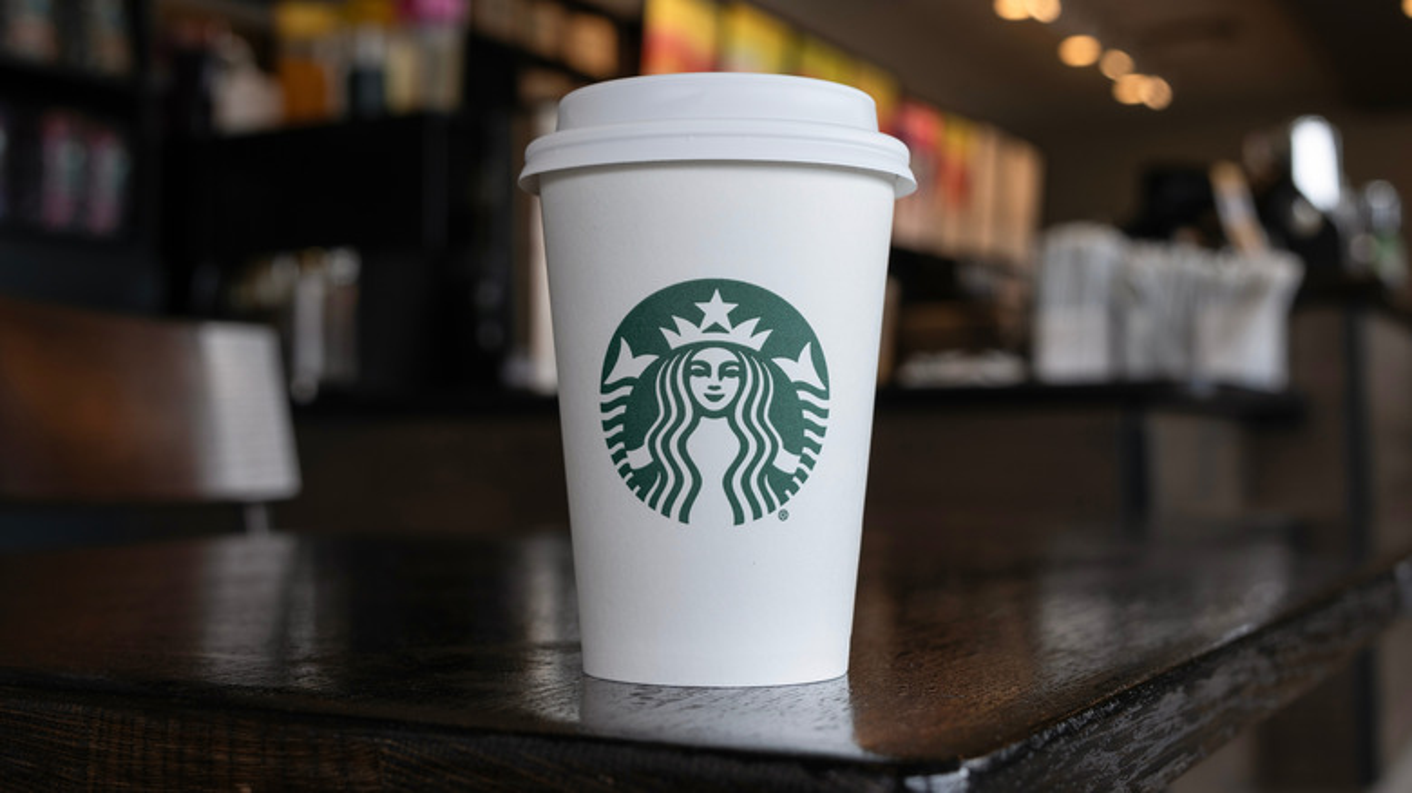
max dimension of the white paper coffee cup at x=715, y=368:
143 mm
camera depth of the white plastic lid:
505 mm
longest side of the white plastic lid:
87 mm
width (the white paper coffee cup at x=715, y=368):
74 mm
